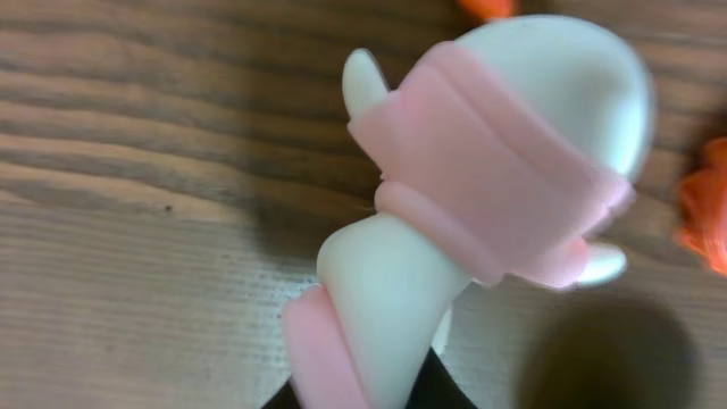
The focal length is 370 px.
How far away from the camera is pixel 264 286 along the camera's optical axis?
12.8 cm

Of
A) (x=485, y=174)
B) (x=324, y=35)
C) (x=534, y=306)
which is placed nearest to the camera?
(x=485, y=174)

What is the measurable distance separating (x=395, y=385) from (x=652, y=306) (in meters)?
0.115

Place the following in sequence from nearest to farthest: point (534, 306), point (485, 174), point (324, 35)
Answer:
point (485, 174), point (324, 35), point (534, 306)

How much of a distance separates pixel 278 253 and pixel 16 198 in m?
0.088

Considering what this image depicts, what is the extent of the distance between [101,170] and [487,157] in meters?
0.119

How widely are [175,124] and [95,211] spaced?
41 millimetres

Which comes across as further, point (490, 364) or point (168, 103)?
point (490, 364)

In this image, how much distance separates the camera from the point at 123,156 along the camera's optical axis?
0.118m

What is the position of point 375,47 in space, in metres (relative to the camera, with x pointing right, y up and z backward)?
(0.003, 0.048, -0.111)

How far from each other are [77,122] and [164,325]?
7.3cm

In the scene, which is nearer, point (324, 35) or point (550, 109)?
point (550, 109)

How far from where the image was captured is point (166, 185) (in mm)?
120

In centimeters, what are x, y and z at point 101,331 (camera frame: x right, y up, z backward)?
(-9.5, -4.5, -13.1)

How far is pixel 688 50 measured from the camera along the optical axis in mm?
112

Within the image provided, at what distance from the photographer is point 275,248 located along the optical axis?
0.125 m

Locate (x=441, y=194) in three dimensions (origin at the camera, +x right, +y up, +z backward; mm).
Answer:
(18, 2, -87)

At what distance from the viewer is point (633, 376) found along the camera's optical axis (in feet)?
0.452

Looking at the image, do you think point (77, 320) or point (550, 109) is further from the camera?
point (77, 320)

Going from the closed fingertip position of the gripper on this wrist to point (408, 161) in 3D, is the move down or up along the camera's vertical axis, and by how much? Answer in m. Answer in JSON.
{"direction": "up", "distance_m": 0.044}

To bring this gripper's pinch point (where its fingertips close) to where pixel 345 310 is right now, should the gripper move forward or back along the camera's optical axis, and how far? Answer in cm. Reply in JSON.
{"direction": "back", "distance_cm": 1.9}

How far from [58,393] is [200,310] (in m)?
0.066

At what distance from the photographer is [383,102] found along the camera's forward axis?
9.8 centimetres

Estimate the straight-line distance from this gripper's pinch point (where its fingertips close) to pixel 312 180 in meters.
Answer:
0.051

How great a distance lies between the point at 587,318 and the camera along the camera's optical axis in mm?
132

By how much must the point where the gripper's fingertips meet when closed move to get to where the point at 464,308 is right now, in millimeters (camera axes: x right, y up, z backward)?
(36, -3, -35)

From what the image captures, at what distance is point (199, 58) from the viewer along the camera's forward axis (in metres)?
0.111
